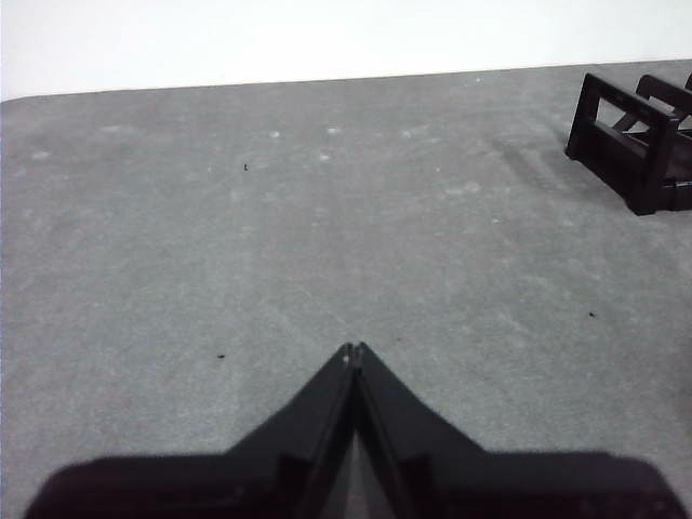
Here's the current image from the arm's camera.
Query: How far away from the viewer does pixel (75,236) sit? Tell me briefly.
Result: The camera is 15.0in from pixel (75,236).
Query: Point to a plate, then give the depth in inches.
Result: This photo doesn't show any plate.
Query: camera to pixel (641,386) distance pls
Tell me briefly.
Result: About 9.9in from the camera.
